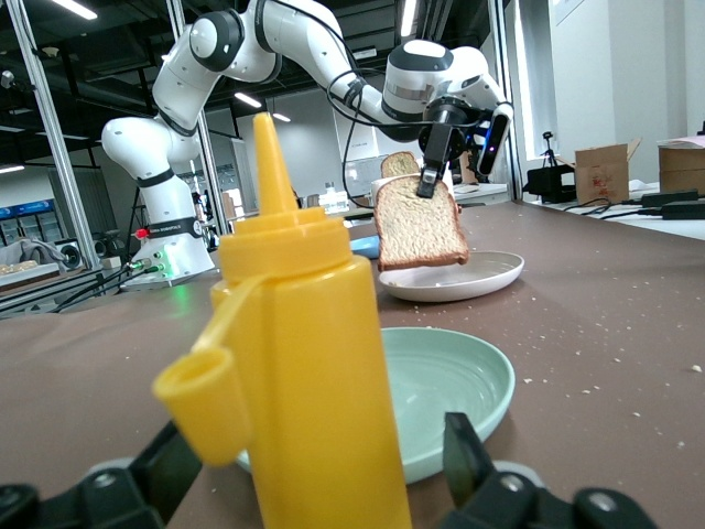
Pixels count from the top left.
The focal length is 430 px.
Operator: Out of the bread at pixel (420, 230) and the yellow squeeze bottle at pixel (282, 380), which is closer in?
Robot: The yellow squeeze bottle
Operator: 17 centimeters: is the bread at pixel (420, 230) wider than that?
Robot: No
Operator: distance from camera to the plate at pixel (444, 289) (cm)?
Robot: Approx. 49.9 centimeters
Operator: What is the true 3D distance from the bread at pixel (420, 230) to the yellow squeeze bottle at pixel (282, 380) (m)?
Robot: Approx. 0.479 meters
